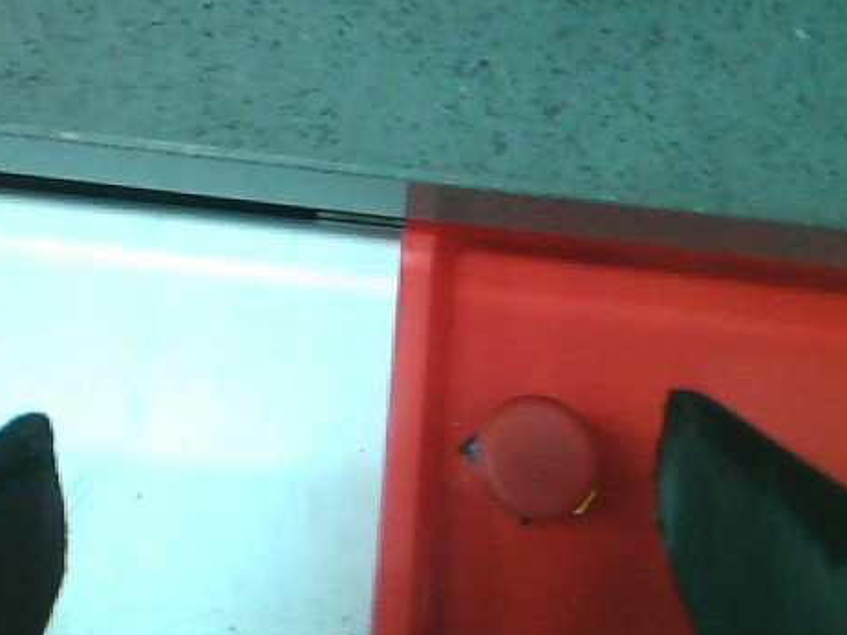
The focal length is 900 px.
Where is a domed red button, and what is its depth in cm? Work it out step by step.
Position in the image: (533, 452)
Edge pixels: (493, 413), (587, 506)
Apparent span = sqrt((587 - 493)^2 + (506 - 413)^2) = 132 px
True span ≈ 3.9 cm
Depth = focal length * true span / apparent span = 900 * 3.9 / 132 = 26.6 cm
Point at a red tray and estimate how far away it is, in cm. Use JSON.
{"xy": [825, 357], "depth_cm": 36.5}
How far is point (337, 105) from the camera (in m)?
0.299
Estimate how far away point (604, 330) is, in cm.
36.9
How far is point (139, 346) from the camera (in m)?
0.370
